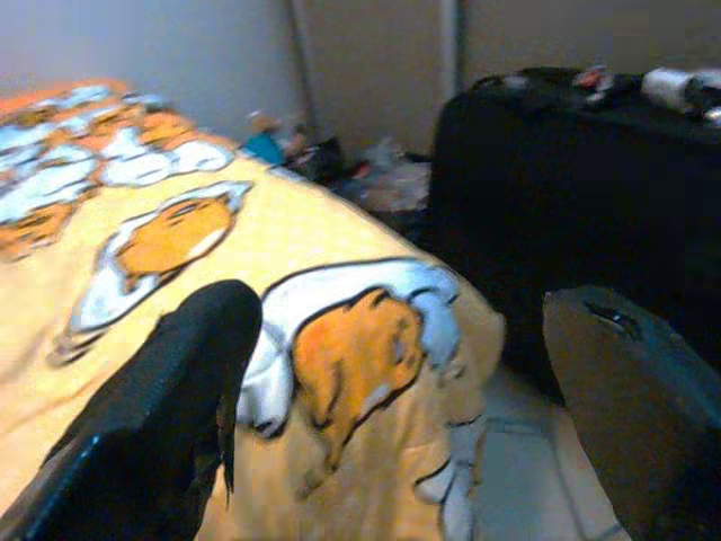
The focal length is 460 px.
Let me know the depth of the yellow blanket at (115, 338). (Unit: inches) 15 in or so.
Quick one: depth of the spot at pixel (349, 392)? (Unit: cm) Roughly 40 cm.
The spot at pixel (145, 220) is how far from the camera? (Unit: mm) Somewhere near 536 mm.
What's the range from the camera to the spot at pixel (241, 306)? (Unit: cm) Somewhere near 9 cm.
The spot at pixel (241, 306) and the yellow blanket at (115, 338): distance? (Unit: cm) Roughly 36 cm.
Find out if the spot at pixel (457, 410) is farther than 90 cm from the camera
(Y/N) N
